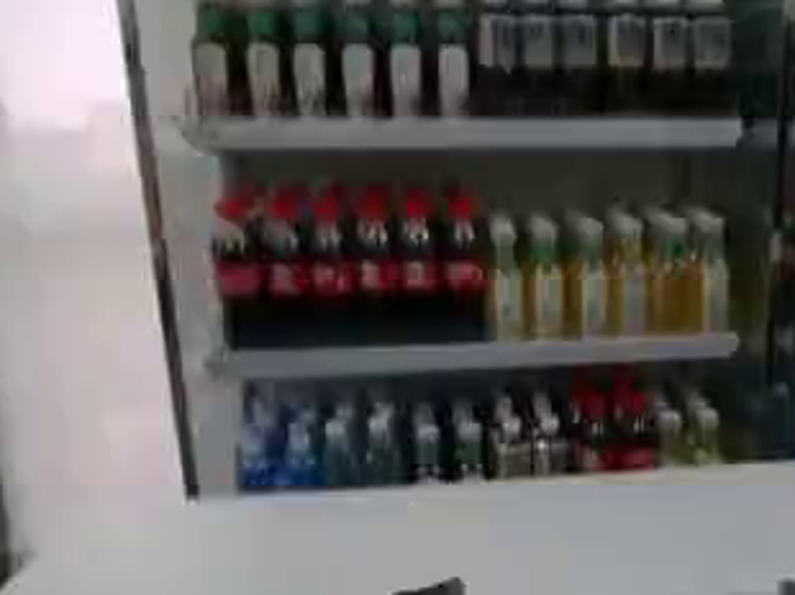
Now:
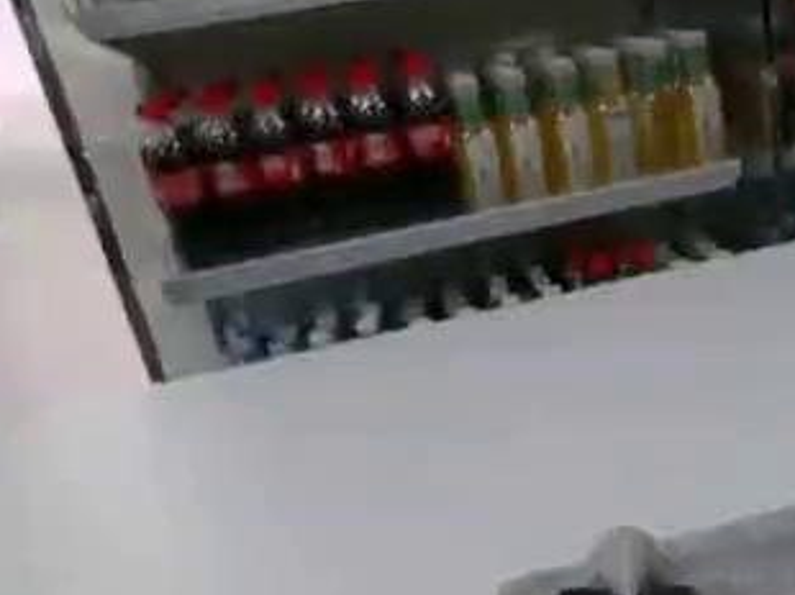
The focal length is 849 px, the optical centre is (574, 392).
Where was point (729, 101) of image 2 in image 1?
[736, 282]
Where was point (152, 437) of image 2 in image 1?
[175, 553]
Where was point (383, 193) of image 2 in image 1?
[417, 311]
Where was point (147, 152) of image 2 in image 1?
[217, 245]
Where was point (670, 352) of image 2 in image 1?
[586, 562]
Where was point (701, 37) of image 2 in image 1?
[719, 223]
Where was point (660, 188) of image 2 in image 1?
[663, 348]
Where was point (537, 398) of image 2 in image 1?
[472, 586]
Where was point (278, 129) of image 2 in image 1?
[334, 244]
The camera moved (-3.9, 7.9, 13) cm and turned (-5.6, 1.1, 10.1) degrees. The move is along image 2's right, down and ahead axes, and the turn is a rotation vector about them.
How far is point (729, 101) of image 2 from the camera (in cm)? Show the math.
Same point in image 1: (736, 282)
Lens distortion: small
With the camera's turn undone = (736, 282) rotated by (5.6, -1.1, -10.1) degrees = (693, 171)
Parallax in y = 171 − 101 = 70 px
Pixels from centre = 171 − 392 = -221 px
Depth = (focal length × move down − pixels from centre × move ahead) ÷ parallax = (849 × 7.9 − (-221) × 13) ÷ 70 = (6707.1 − (-2873)) ÷ 70 = 9580.1 ÷ 70 = 136.9 cm
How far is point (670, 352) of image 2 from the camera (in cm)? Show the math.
Same point in image 1: (586, 562)
Lens distortion: small
With the camera's turn undone = (586, 562) rotated by (5.6, -1.1, -10.1) degrees = (592, 474)
Parallax in y = 474 − 352 = 122 px
Pixels from centre = 474 − 392 = 82 px
Depth = (focal length × move down − pixels from centre × move ahead) ÷ parallax = (849 × 7.9 − 82 × 13) ÷ 122 = (6707.1 − 1066) ÷ 122 = 5641.1 ÷ 122 = 46.2 cm
